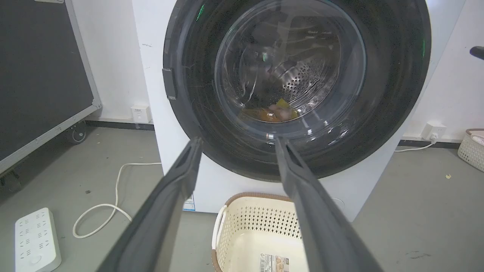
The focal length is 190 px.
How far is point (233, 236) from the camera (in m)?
0.567
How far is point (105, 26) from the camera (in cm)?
86.4
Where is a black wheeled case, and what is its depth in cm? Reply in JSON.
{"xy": [38, 75], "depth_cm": 69.7}
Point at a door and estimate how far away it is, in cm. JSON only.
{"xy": [378, 113], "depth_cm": 37.3}
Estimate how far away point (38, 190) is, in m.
0.707
